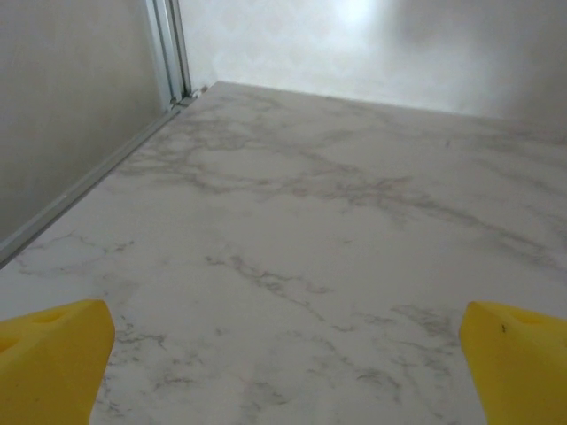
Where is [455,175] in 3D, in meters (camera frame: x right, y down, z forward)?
(0.178, -0.036, 0.354)

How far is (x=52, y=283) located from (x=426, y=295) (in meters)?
0.27

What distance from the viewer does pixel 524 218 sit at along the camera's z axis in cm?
30.6

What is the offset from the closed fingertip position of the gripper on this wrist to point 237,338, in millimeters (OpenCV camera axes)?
(-29, 51, 122)

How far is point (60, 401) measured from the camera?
0.07 m

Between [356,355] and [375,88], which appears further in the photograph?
[375,88]

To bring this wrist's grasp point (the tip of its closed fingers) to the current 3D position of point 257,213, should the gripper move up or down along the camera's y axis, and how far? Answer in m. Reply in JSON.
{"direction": "up", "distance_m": 0.027}

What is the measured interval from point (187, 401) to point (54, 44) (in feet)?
1.18

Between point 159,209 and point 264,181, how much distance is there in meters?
0.10

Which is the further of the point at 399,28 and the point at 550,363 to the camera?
the point at 399,28

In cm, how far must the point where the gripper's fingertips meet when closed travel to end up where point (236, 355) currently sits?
13.1

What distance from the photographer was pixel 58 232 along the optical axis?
285 mm

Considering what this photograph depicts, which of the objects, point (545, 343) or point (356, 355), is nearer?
point (545, 343)

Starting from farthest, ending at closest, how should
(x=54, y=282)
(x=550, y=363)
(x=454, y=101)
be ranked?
1. (x=454, y=101)
2. (x=54, y=282)
3. (x=550, y=363)

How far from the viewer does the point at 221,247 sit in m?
0.28

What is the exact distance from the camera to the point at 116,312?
0.23 m

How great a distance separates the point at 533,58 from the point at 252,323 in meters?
0.43

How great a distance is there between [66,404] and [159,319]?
6.15 inches

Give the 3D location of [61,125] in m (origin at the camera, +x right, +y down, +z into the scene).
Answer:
(-0.237, -0.092, 0.369)

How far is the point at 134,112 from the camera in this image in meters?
0.48

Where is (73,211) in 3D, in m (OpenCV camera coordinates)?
(-0.185, 0.000, 0.304)

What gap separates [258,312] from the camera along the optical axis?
232mm

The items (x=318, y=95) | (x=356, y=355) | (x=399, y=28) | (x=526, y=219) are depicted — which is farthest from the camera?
(x=318, y=95)

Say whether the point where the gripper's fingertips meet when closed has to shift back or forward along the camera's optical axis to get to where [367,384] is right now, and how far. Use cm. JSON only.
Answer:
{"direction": "forward", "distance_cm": 10.2}

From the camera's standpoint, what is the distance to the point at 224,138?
1.322ft

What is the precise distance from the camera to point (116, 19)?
1.377 feet

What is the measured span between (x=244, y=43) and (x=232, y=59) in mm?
31
